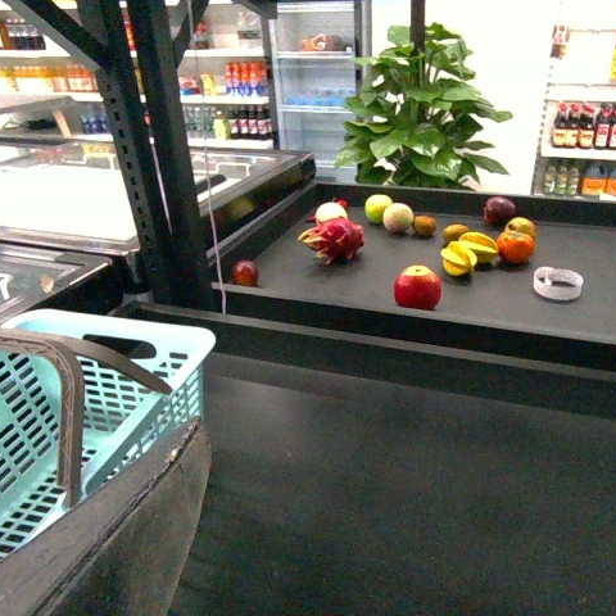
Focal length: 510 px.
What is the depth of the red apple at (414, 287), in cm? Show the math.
Actual size ~ 9.0 cm
Edge pixels: (394, 287), (440, 287)
Apparent size = 440 - 394 = 46 px
Depth = focal length * actual size / apparent size = 510 * 9.0 / 46 = 99.8 cm
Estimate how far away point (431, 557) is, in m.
0.565
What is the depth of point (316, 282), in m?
1.134
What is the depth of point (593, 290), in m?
1.071
